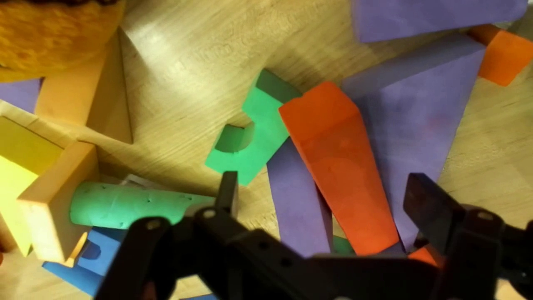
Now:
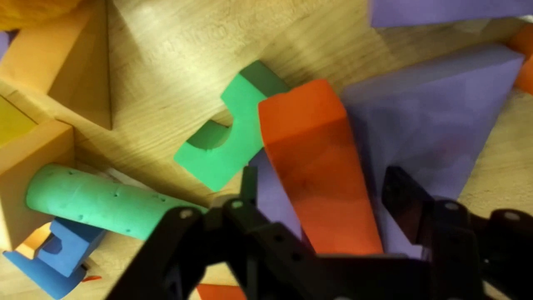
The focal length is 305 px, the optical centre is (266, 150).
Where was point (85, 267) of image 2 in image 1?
hidden
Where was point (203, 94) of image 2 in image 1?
[216, 103]
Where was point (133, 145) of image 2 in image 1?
[154, 154]
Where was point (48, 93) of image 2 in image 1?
[86, 124]
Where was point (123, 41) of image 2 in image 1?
[137, 66]
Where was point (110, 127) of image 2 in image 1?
[131, 141]
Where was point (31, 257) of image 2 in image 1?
[71, 266]
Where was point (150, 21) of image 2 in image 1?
[161, 46]
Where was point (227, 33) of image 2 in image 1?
[232, 51]
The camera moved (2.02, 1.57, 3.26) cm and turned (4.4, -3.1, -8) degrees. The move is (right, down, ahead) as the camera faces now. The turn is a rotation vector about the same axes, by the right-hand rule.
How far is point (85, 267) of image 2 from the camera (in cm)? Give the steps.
Match in image 1: hidden, so can't triangulate
Estimated depth ≈ 35.2 cm
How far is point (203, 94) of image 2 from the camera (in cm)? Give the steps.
Match in image 1: (216, 103)
Lens distortion: small
With the camera's turn undone = (216, 103) rotated by (-4.4, 3.1, 8) degrees = (238, 122)
Shift in x = 238 - 203 = 35 px
Pixels from centre = 238 - 266 = -28 px
Depth = (focal length × move right - pixels from centre × move ahead) / shift = (305 × 2.02 - (-28) × 3.26) / 35 = (616.1 - (-91.28)) / 35 = 707.38 / 35 = 20.2 cm
